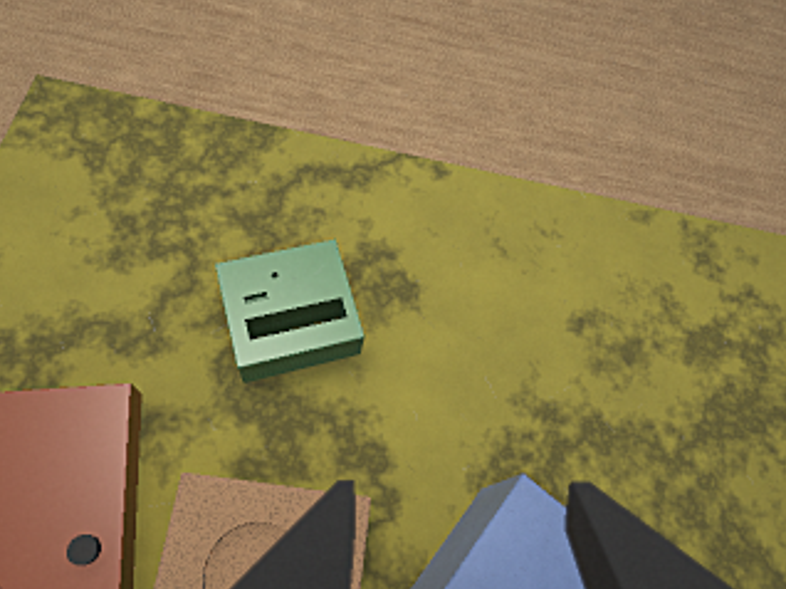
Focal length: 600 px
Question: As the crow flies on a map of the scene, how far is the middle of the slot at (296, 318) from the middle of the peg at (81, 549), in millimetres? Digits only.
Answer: 170

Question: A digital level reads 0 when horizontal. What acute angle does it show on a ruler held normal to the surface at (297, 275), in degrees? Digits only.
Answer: 90

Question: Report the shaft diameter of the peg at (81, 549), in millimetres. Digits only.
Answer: 15

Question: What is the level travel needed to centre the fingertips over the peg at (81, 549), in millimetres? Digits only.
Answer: 143

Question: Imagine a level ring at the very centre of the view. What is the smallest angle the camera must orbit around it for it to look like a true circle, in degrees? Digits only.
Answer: 24

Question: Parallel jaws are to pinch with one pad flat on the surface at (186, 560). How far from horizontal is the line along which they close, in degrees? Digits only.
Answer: 90

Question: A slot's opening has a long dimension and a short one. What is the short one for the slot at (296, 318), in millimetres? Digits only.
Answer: 14

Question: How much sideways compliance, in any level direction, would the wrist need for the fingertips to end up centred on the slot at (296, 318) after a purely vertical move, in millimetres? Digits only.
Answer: 133

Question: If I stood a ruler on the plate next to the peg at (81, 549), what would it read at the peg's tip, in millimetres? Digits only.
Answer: 7

